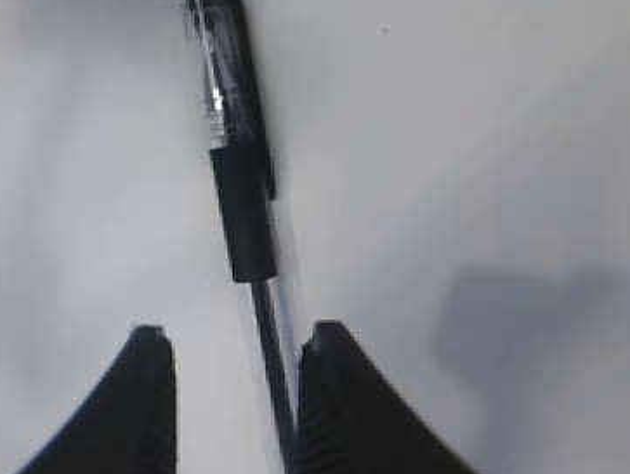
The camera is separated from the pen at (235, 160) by 18 cm.
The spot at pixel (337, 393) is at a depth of 10 cm.
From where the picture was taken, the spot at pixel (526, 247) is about 19 cm away.
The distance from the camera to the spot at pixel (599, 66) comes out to 19 cm.
